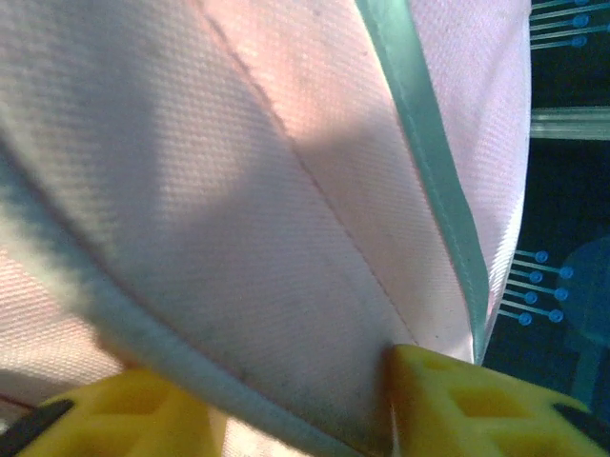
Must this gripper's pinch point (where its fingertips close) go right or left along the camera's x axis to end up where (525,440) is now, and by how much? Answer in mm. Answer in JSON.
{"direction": "right", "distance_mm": 33}

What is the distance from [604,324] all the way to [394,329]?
633 millimetres

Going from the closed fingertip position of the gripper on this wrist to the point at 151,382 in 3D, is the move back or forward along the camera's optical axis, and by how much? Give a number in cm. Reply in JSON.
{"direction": "back", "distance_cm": 2.3}

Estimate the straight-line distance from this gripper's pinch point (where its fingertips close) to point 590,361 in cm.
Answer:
63.6

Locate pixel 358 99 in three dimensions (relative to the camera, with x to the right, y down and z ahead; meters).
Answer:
(0.012, -0.028, 0.081)

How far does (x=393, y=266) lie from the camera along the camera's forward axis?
0.316 feet

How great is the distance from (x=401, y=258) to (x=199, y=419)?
0.060 meters

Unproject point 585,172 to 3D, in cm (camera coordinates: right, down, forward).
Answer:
(49.0, -9.7, 64.1)

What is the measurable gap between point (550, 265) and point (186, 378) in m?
0.702

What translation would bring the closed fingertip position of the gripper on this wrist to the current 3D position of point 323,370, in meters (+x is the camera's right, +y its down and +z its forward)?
(0.003, -0.003, -0.013)

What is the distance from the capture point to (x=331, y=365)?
0.082 meters

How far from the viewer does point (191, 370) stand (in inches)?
2.44

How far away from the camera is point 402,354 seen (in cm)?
8.4

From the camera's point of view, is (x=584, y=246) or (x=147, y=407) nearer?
(x=147, y=407)

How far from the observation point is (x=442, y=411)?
62 mm

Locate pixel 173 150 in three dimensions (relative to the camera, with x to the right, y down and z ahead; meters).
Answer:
(-0.022, -0.013, 0.061)

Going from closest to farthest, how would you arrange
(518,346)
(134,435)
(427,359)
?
(134,435) → (427,359) → (518,346)

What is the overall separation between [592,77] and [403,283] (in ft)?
2.315

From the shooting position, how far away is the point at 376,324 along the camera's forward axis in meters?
0.092

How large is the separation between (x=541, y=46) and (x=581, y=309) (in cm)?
41.6

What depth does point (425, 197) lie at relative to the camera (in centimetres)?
9.6

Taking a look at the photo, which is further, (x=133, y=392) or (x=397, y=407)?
(x=397, y=407)

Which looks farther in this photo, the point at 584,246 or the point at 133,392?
the point at 584,246

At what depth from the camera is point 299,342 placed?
0.077 metres

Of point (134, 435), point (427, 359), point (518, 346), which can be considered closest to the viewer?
point (134, 435)

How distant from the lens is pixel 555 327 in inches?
22.78
